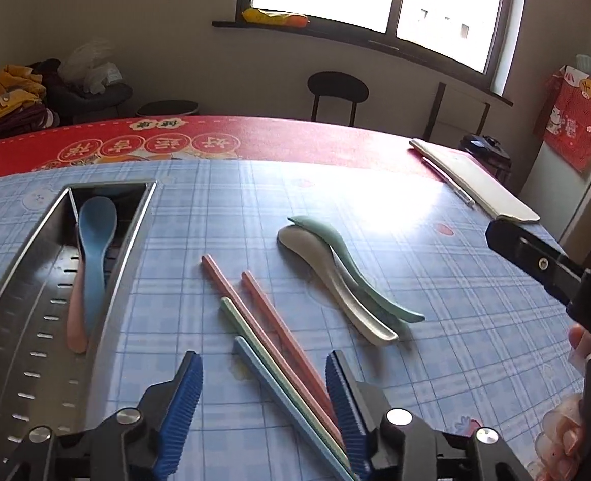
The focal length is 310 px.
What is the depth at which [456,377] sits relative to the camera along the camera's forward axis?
0.642 ft

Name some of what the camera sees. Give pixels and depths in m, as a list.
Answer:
- green spoon [354, 269]: 0.248 m
- white spoon [331, 279]: 0.241 m
- steel utensil tray [11, 346]: 0.137 m
- blue spoon [95, 244]: 0.210 m

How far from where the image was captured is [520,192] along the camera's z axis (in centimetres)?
160.9

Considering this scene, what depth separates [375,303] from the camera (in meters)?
0.241

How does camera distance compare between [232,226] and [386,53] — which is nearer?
[232,226]

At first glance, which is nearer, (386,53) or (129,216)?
(129,216)

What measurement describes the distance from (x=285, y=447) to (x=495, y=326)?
0.223 m

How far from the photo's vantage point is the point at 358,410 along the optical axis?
0.248 ft

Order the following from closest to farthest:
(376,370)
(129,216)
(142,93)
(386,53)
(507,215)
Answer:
(376,370) → (129,216) → (507,215) → (142,93) → (386,53)

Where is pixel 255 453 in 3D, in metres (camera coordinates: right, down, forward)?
(-0.019, 0.112, 0.137)

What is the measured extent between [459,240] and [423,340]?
0.183 meters

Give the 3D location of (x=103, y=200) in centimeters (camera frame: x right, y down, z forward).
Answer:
(-17.2, -4.1, 24.3)

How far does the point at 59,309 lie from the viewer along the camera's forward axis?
0.177 m

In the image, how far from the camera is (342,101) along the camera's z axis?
4.063ft

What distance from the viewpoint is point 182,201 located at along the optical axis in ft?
1.006

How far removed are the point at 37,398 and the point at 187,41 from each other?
125.5 centimetres

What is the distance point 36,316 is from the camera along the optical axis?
6.57 inches

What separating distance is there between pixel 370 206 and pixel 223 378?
0.868 ft
